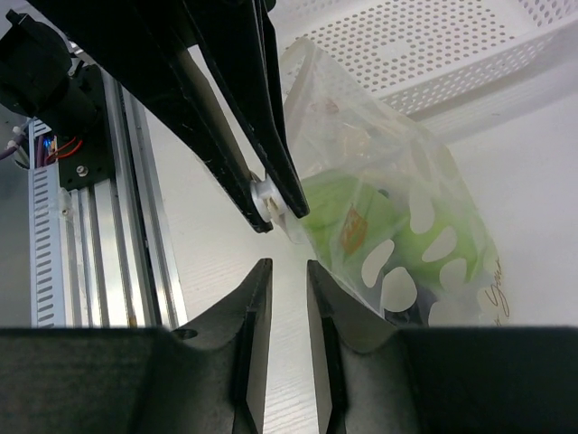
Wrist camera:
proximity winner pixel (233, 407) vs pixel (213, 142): Pixel (233, 407).
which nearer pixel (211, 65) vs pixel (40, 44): Pixel (211, 65).
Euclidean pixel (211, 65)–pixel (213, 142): 2.2 cm.
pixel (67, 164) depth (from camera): 44.8 cm.
